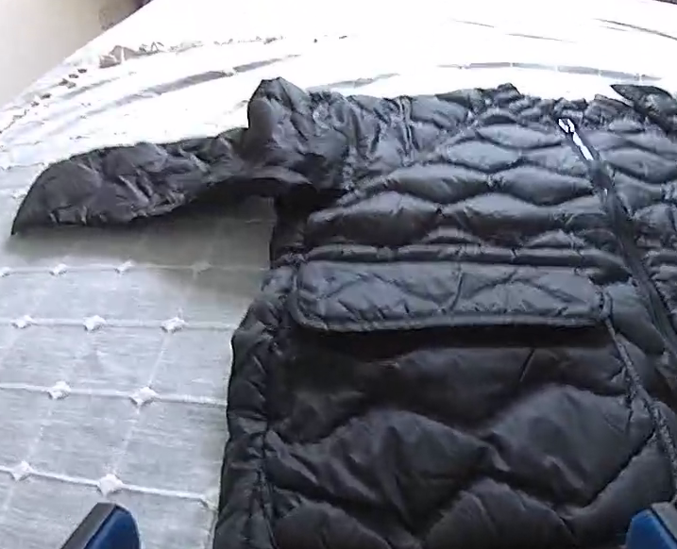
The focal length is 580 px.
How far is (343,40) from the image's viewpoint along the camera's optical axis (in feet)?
2.95

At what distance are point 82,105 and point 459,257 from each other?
25.44 inches

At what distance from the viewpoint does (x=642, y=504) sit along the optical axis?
0.23 metres

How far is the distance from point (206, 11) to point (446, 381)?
110.2 cm

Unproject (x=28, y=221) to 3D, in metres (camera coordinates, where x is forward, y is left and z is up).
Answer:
(0.536, 0.318, 0.064)

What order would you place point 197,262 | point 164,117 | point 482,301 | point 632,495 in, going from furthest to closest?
point 164,117, point 197,262, point 482,301, point 632,495

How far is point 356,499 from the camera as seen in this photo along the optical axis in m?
0.27

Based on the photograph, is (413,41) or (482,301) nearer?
(482,301)

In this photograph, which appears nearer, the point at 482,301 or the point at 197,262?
the point at 482,301

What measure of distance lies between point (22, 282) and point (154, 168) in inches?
6.83

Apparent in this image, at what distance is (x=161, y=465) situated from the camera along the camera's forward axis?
0.33 meters

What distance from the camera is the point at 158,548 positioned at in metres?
0.28

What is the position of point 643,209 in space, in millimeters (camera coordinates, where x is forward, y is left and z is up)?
(434, -250, 61)

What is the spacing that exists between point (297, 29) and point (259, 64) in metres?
0.20

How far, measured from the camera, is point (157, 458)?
333 mm

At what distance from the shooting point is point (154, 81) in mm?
814

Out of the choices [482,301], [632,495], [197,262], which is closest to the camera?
[632,495]

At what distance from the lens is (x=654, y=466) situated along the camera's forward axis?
24.8 cm

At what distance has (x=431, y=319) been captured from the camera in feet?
1.11

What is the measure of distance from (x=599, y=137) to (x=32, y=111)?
794 mm

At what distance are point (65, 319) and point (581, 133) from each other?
0.53 metres

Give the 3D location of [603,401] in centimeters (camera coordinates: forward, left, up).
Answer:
(28.5, -14.3, -6.6)
